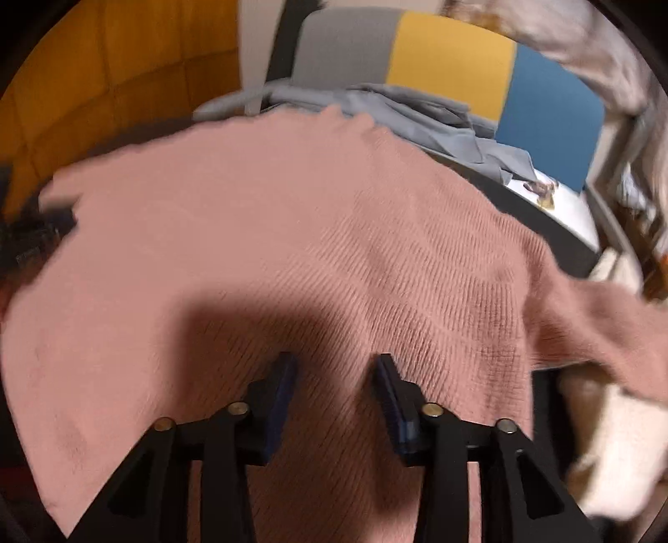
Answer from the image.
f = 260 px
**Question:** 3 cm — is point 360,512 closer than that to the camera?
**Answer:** no

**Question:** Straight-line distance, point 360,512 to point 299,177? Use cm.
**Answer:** about 23 cm

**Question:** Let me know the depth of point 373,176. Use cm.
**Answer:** about 22 cm

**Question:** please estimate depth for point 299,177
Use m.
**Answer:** about 0.20 m

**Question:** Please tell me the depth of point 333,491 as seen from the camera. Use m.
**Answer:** about 0.08 m

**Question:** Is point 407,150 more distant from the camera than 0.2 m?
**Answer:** yes

